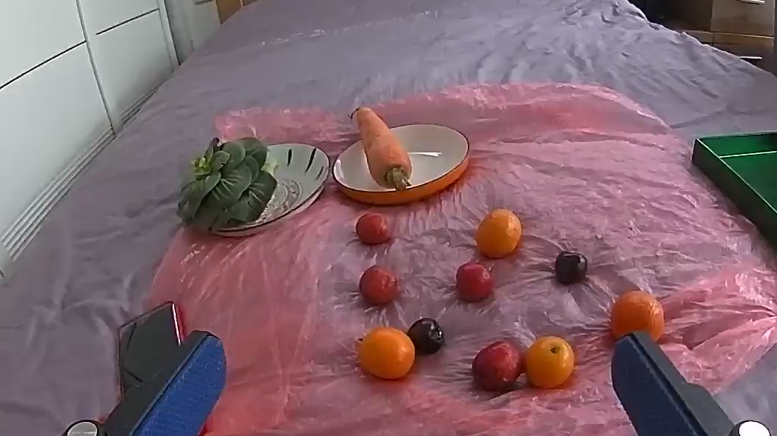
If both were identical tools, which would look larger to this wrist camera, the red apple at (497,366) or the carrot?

the red apple

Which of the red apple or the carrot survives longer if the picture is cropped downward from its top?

the red apple

